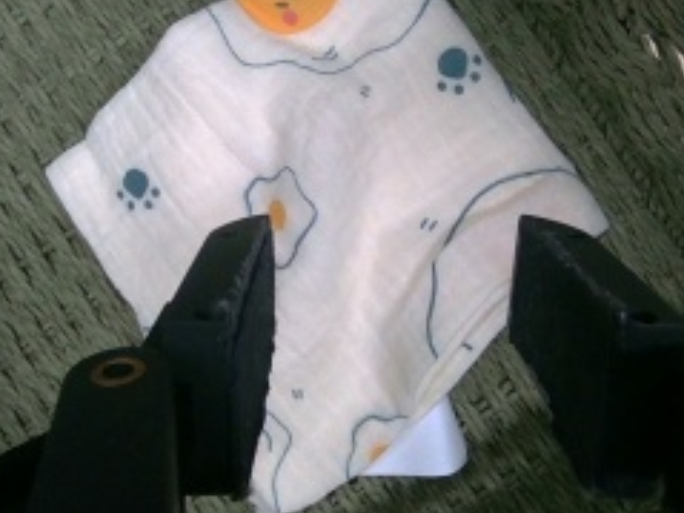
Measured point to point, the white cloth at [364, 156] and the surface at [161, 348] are 14 centimeters apart.
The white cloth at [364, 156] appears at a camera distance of 20 centimeters.
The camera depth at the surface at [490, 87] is 20 centimeters.
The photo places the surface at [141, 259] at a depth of 21 centimeters.
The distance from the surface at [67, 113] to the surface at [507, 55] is 16 centimeters.
